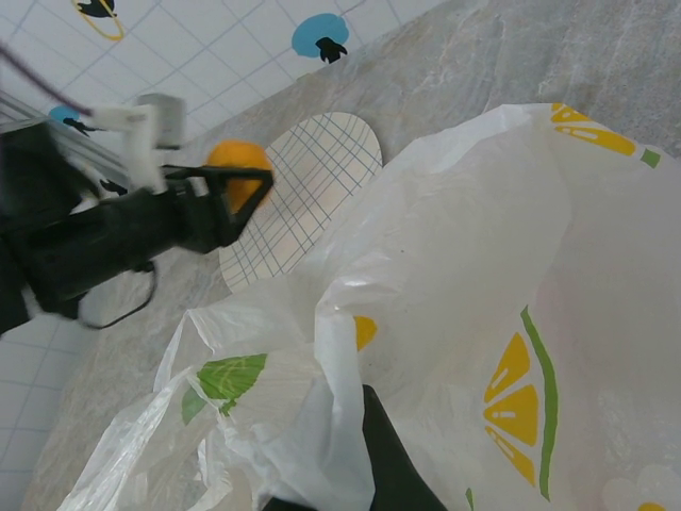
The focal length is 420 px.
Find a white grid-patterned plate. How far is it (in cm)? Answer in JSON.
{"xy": [327, 157], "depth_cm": 50.1}
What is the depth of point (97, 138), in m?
0.838
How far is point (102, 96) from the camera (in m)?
0.731
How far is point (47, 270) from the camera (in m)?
0.281
